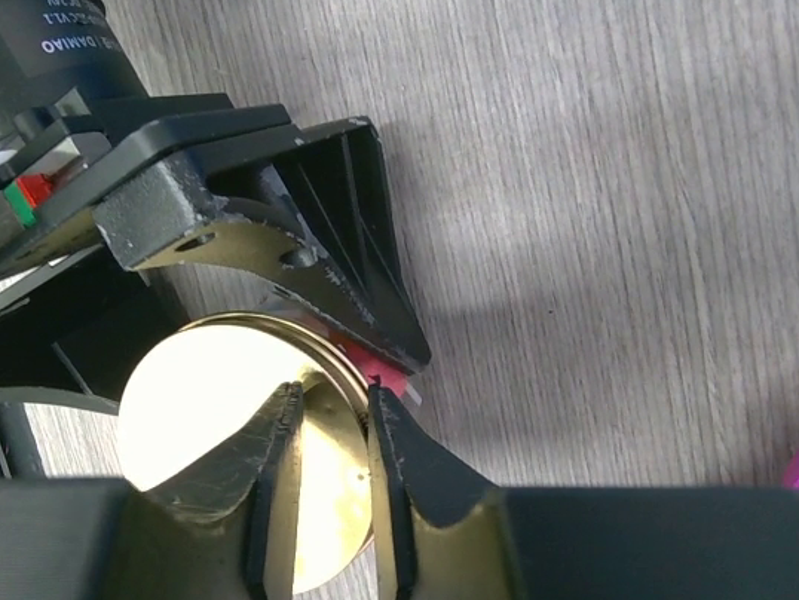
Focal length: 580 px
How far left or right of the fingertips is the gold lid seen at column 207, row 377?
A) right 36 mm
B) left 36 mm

B

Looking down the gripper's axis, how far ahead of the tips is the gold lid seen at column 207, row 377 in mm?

12 mm

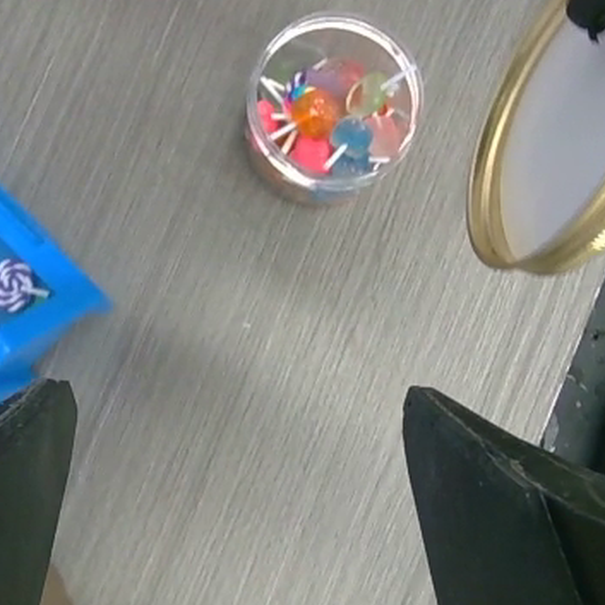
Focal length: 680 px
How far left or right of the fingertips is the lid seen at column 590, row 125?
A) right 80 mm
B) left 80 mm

A

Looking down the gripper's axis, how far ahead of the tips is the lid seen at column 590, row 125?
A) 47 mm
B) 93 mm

A

